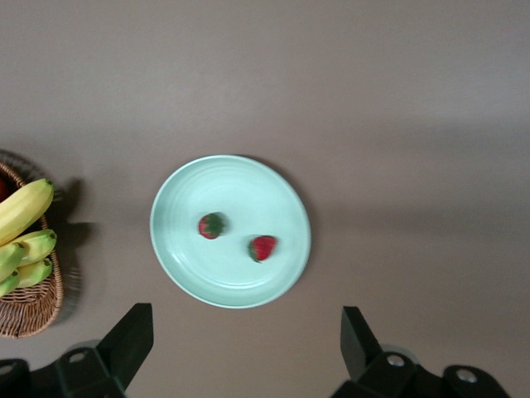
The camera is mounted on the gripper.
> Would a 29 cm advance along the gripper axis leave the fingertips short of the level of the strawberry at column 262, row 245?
no
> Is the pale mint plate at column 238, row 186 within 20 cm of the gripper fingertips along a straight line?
no
